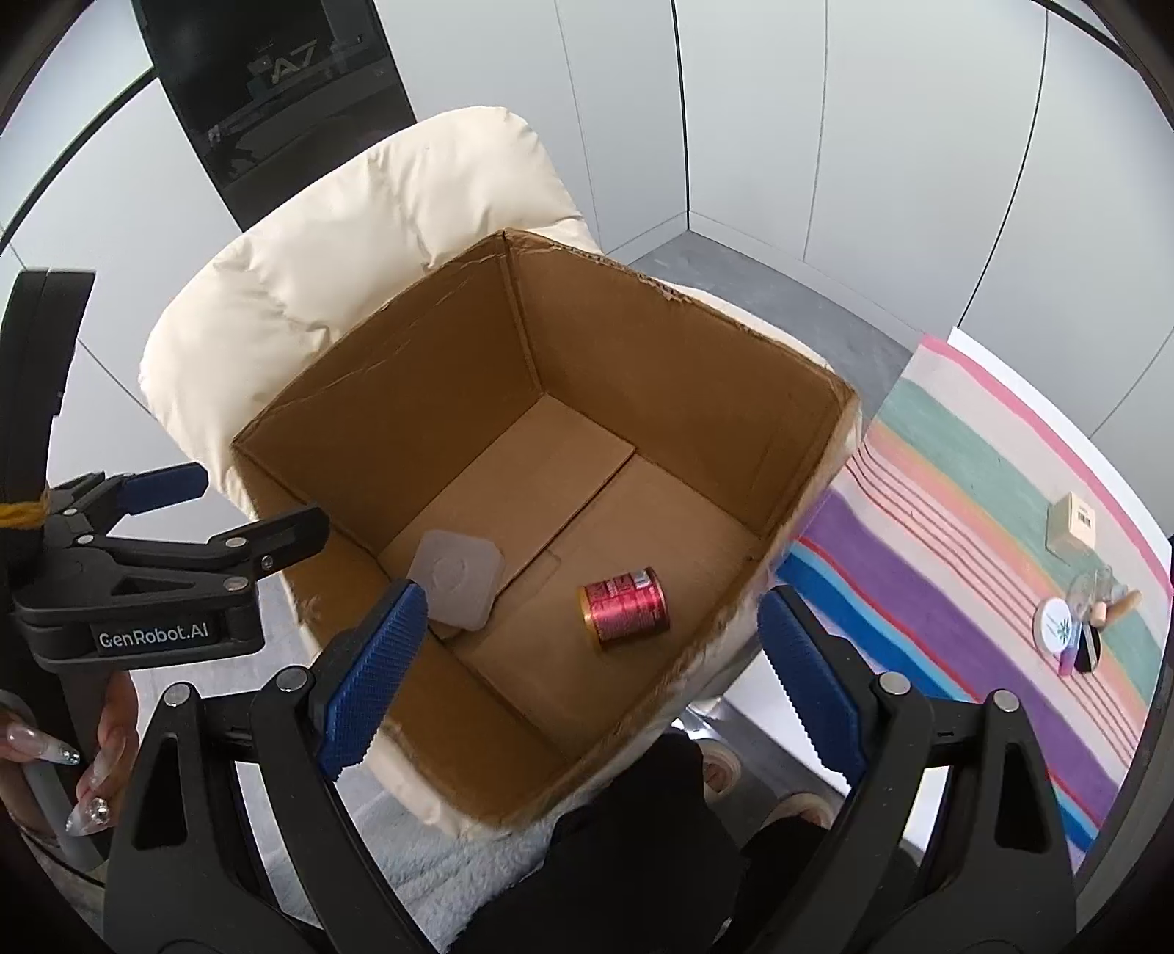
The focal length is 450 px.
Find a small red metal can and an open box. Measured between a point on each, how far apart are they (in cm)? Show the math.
Small red metal can: pixel (624, 607), depth ≈ 32.0 cm
Open box: pixel (660, 382), depth ≈ 33.7 cm
Offset in the image plane ≈ 17.0 cm
Depth offset = 33.7 - 32.0 = 1.7 cm
Straight-line distance = √(offset in the image plane² + depth offset²) = √(17.0² + 1.7²) = 17.1 cm
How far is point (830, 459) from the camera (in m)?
0.190
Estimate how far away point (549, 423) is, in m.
0.479
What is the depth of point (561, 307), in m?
0.354
